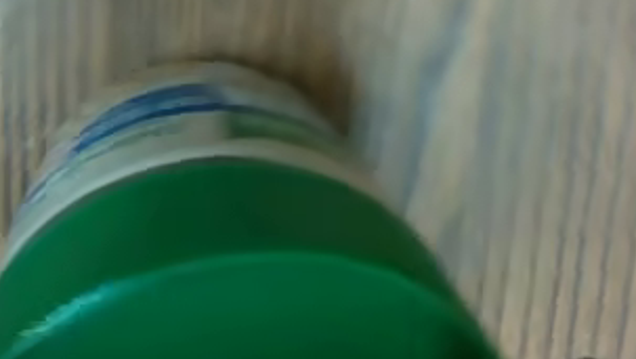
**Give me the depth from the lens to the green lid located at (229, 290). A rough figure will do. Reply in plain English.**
It's 68 millimeters away.

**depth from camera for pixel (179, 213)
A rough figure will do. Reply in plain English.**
Estimated at 74 millimeters.

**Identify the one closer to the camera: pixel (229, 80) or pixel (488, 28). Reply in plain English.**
Pixel (229, 80), it seems.

